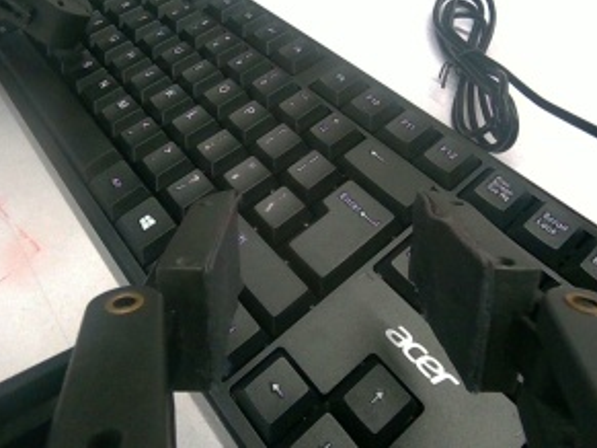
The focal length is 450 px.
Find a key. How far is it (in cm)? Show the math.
Position in the image: (355, 227)
Opposite edges: (302, 272), (374, 201)
Size in pixels = sqrt((374 - 302)**2 + (272 - 201)**2) = 101 px
True size ~ 3.5 cm
Distance from the camera = focal length * true size / size in pixels = 450 * 3.5 / 101 = 15.6 cm
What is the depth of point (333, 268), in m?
0.14
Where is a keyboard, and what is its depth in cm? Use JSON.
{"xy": [202, 101], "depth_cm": 19.2}
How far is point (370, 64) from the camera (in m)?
0.23
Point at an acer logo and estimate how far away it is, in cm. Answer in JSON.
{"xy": [401, 338], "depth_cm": 12.9}
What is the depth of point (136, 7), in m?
0.24
